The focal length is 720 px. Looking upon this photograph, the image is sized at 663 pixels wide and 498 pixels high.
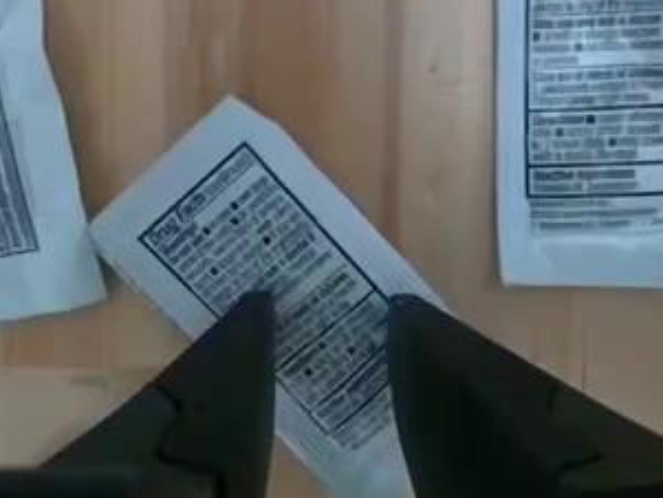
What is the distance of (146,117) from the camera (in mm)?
100

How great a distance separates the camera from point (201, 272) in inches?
4.07

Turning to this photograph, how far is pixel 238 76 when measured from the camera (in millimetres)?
100

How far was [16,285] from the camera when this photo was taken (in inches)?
4.04

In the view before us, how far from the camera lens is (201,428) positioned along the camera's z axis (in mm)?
66

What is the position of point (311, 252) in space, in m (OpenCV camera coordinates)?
(-0.003, 0.000, 0.104)

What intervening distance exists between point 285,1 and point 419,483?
0.220 feet

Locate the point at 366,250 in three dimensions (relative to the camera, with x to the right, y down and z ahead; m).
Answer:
(0.005, 0.000, 0.105)

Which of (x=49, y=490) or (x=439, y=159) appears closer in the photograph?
(x=49, y=490)

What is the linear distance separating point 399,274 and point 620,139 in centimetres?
3.6

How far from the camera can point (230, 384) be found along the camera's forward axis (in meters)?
0.076

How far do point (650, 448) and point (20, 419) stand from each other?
8.7 centimetres

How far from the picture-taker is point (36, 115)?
0.097 metres

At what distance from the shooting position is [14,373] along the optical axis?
4.22 inches

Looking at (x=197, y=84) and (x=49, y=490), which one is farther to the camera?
(x=197, y=84)

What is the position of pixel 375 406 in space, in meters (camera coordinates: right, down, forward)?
(0.006, 0.023, 0.111)

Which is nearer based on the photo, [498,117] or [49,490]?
[49,490]

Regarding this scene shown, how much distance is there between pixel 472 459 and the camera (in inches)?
3.08

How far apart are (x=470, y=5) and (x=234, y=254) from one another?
0.158 feet

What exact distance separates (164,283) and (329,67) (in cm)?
3.9

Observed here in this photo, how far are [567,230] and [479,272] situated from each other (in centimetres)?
1.4
